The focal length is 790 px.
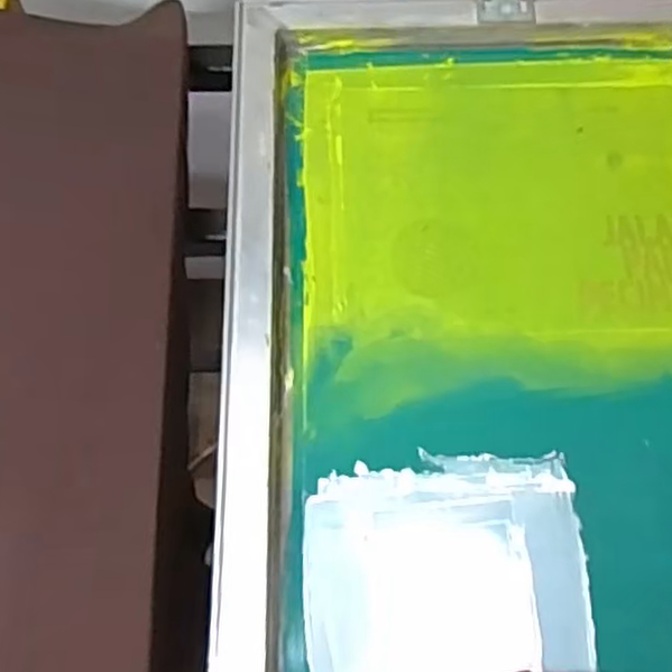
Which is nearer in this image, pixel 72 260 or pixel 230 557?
pixel 230 557

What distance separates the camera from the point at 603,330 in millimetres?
595

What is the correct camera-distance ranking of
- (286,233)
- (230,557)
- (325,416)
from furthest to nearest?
1. (286,233)
2. (325,416)
3. (230,557)

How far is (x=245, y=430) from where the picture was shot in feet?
1.812

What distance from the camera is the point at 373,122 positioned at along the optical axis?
68.3 centimetres

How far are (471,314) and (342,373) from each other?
0.365ft

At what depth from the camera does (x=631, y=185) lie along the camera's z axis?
0.647 meters

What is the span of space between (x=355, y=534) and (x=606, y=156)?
0.381 metres

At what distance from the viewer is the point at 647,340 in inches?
23.21

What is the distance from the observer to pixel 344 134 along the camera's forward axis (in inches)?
26.81

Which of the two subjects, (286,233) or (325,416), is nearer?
(325,416)

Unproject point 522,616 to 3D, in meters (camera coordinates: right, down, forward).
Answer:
(0.128, 0.189, 0.518)

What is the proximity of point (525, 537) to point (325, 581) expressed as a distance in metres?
0.142

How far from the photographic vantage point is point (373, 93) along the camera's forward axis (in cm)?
69.6

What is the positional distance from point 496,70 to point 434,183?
0.131 m

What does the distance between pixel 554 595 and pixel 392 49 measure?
0.479 metres

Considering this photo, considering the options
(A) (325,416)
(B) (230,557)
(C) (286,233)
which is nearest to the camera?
(B) (230,557)

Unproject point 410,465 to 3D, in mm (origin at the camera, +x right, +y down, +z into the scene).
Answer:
(56, 94, 565)

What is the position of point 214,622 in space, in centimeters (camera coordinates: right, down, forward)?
(-7.5, 18.4, 51.0)

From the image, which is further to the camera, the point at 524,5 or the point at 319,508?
the point at 524,5

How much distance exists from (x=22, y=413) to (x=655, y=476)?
468 mm

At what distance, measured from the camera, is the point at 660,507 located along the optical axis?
544 millimetres

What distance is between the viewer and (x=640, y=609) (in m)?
0.521
